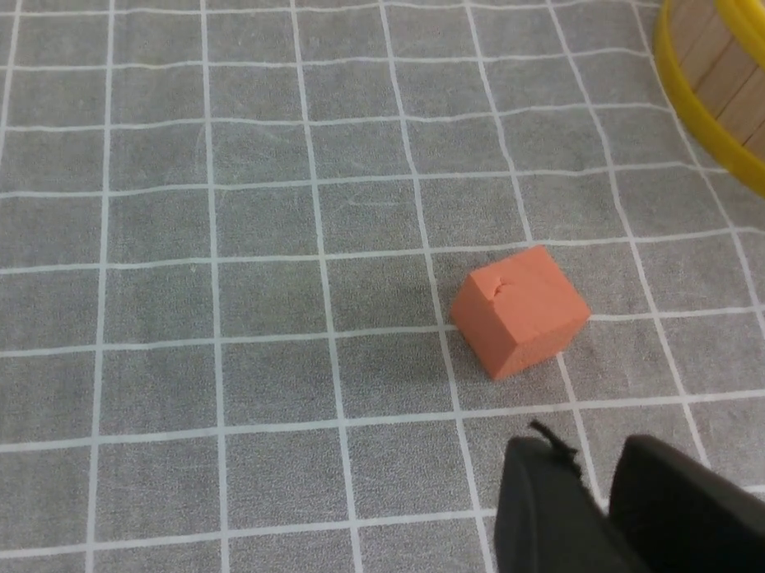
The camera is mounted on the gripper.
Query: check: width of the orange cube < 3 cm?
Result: No.
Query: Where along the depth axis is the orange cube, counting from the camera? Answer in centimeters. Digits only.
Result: 28.6
